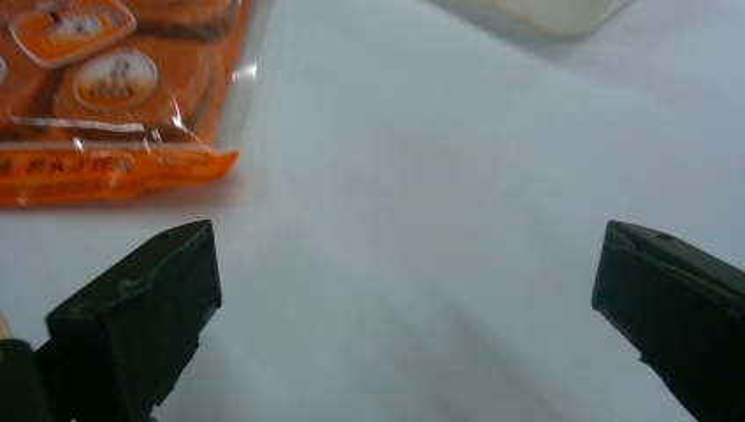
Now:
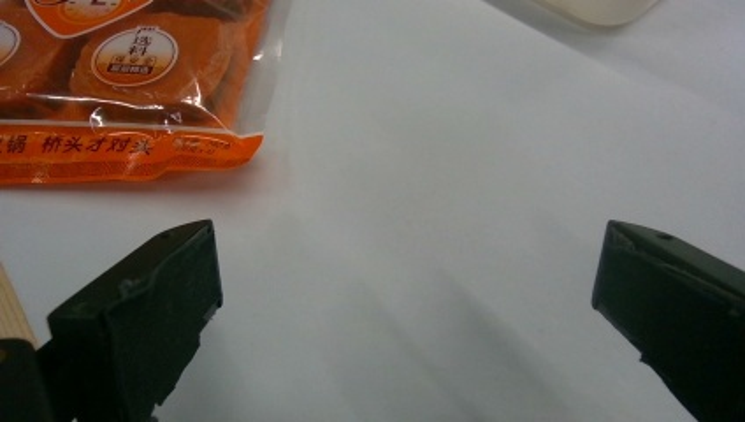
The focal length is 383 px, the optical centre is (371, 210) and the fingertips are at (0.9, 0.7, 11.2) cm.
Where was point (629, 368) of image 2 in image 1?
[620, 369]
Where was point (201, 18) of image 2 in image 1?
[179, 41]
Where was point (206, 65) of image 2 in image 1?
[185, 86]
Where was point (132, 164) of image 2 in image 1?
[114, 182]
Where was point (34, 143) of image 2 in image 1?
[19, 166]
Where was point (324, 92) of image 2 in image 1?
[298, 107]
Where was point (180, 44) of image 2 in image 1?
[159, 67]
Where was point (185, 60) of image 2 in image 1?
[164, 81]
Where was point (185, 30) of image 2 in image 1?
[164, 53]
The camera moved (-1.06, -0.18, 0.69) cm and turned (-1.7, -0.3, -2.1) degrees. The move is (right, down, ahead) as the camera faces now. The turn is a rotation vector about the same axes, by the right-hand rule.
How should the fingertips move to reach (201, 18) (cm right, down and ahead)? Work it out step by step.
Same point in image 1: (179, 41)
Lens distortion: small
Corrected for the turn = (179, 41) rotated by (1.7, 0.3, 2.1) degrees = (185, 21)
Parallax in x = 185 - 201 = -16 px
Pixels from centre = 185 - 371 = -186 px
Depth = (focal length × move right - pixels from centre × move ahead) / parallax = (383 × (-1.06) - (-186) × 0.69) / (-16) = (-405.98 - (-128.34)) / (-16) = -277.64 / (-16) = 17.4 cm
Right of the camera = (x - centre x) × depth / focal length = (201 - 371) × 17.4 / 383 = -7.7 cm
Down from the camera = (y - centre y) × depth / focal length = (18 - 210) × 17.4 / 383 = -8.7 cm
Offset = (right, down, depth) - fingertips = (-7.7, -8.7, 17.4) - (0.9, 0.7, 11.2) = (-8.6, -9.4, 6.2) cm
Would the fingertips close on that exact spot? no
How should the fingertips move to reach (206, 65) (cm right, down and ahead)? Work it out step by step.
Same point in image 1: (185, 86)
Lens distortion: small
Corrected for the turn = (185, 86) rotated by (1.7, 0.3, 2.1) degrees = (190, 67)
Parallax in x = 190 - 206 = -16 px
Pixels from centre = 190 - 371 = -181 px
Depth = (focal length × move right - pixels from centre × move ahead) / parallax = (383 × (-1.06) - (-181) × 0.69) / (-16) = (-405.98 - (-124.89)) / (-16) = -281.09 / (-16) = 17.6 cm
Right of the camera = (x - centre x) × depth / focal length = (206 - 371) × 17.6 / 383 = -7.6 cm
Down from the camera = (y - centre y) × depth / focal length = (65 - 210) × 17.6 / 383 = -6.7 cm
Offset = (right, down, depth) - fingertips = (-7.6, -6.7, 17.6) - (0.9, 0.7, 11.2) = (-8.5, -7.4, 6.4) cm
Would the fingertips close on that exact spot? no
